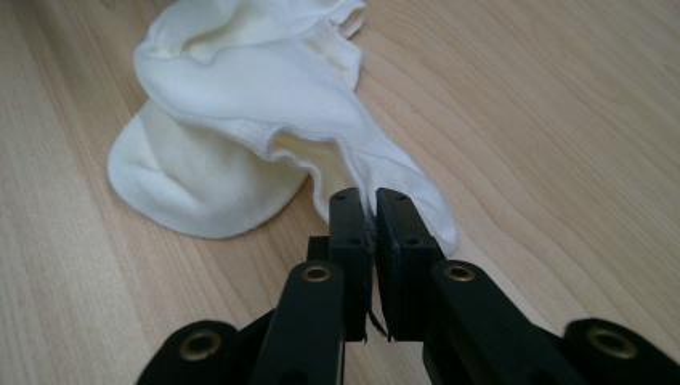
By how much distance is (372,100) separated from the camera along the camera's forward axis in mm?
181

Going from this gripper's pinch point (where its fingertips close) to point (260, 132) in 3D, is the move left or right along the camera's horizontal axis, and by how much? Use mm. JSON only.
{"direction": "left", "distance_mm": 33}

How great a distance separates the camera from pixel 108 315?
0.398 feet

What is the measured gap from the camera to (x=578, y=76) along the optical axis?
21.1 centimetres

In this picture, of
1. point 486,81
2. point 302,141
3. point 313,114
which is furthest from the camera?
point 486,81

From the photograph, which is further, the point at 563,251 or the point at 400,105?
the point at 400,105

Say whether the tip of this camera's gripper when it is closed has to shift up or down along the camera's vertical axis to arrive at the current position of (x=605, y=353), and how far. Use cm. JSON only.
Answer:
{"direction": "down", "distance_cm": 1.6}

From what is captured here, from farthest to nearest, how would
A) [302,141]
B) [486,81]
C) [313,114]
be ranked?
1. [486,81]
2. [313,114]
3. [302,141]

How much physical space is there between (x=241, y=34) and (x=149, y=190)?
0.095 metres

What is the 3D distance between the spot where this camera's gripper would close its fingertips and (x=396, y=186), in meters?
0.023

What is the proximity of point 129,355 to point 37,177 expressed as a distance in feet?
0.271

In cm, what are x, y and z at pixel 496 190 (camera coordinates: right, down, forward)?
(7.6, -0.2, 16.6)

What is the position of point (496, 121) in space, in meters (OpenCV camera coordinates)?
(0.085, -0.039, 0.186)

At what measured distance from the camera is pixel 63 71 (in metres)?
0.163

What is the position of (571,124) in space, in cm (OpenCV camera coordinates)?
(13.0, -3.9, 19.3)

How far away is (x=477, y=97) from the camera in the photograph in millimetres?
192

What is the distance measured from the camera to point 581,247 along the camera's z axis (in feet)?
0.522

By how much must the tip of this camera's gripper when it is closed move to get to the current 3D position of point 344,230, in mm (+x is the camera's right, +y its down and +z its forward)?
(-8, 0, -29)

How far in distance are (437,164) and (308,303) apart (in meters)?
0.124

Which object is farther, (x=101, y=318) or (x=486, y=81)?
(x=486, y=81)

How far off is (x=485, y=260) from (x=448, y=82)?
0.101 metres

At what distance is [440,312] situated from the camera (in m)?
0.067

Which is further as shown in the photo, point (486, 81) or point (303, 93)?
point (486, 81)

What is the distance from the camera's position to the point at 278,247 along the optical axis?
14.0 centimetres

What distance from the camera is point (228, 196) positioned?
0.124m

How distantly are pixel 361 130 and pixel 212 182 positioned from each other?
0.063 m

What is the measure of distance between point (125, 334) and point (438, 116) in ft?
0.546
